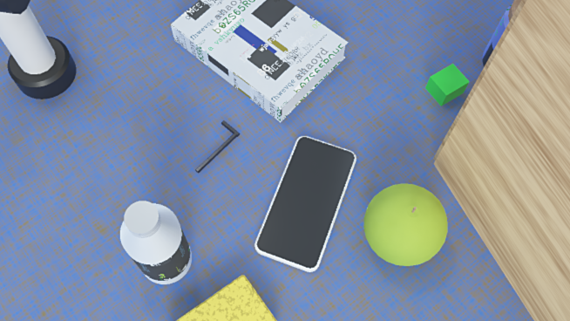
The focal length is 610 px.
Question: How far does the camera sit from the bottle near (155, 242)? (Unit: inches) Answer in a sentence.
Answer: The depth of the bottle near (155, 242) is 21.3 inches.

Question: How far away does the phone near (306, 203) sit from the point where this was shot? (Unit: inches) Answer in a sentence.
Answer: The z-distance from the camera to the phone near (306, 203) is 26.2 inches.

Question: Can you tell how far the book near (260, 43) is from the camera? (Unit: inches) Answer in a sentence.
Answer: From the lens, the book near (260, 43) is about 28.6 inches away.

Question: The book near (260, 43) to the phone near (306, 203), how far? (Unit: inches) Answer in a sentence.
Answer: Going straight from the book near (260, 43) to the phone near (306, 203) covers 8.0 inches.

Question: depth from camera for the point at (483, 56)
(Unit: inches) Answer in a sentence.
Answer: The point at (483, 56) is at a depth of 29.5 inches.

